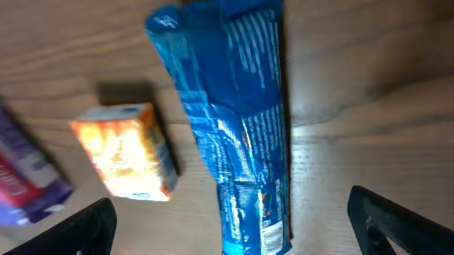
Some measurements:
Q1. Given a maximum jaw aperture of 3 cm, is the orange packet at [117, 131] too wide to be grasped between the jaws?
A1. Yes.

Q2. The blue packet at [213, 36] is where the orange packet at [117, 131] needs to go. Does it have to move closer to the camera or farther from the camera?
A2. closer

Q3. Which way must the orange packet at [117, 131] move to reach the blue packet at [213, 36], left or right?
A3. right

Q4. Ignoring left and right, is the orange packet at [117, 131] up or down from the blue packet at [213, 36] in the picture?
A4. down

